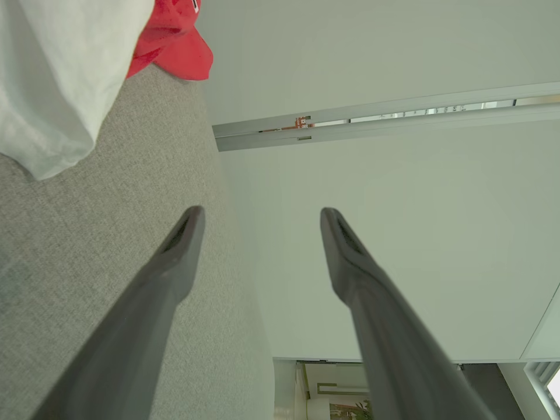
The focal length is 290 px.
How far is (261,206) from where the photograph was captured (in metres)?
0.734

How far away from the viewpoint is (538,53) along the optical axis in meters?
0.542

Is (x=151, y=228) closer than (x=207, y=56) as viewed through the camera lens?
Yes

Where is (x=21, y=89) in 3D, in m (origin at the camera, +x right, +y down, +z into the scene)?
(-0.115, -0.054, 0.112)

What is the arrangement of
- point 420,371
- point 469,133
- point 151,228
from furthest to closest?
point 469,133 > point 151,228 > point 420,371

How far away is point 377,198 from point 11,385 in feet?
2.258

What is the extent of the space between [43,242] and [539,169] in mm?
847

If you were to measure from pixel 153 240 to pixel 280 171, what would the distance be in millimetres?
492

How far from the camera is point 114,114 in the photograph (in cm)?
18.0

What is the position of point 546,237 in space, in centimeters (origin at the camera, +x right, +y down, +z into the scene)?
(63.4, 6.6, 71.2)

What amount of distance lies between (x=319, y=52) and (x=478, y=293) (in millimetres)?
743

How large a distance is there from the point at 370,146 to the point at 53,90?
2.020 feet

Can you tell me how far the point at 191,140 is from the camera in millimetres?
296

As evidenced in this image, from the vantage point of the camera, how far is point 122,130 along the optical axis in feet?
0.613

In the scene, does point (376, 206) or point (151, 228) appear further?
point (376, 206)

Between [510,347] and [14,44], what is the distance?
4.053ft

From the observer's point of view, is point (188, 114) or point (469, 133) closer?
point (188, 114)

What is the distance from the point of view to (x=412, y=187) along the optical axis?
2.215ft

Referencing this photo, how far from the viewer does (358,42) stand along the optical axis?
557 mm

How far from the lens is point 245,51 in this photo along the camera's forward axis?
1.902ft

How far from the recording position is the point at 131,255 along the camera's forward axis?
19.2 cm

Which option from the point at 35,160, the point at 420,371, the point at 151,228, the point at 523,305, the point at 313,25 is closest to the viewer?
the point at 420,371

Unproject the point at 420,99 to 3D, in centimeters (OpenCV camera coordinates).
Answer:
(28.3, -22.4, 59.0)
